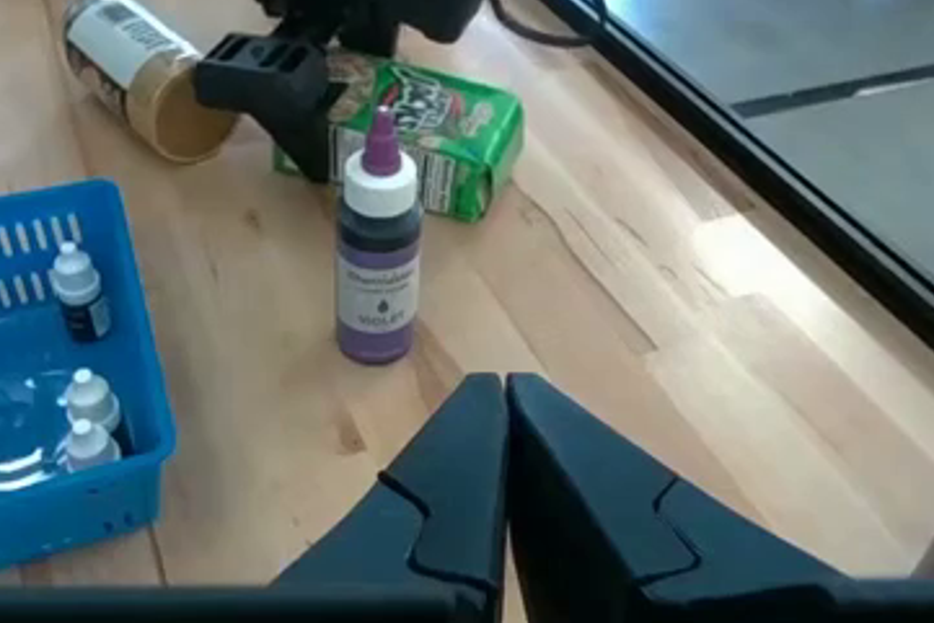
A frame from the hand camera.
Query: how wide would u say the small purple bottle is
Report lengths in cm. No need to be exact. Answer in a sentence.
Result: My estimate is 3 centimeters.
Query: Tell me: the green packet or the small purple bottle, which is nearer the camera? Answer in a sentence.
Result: The small purple bottle is closest.
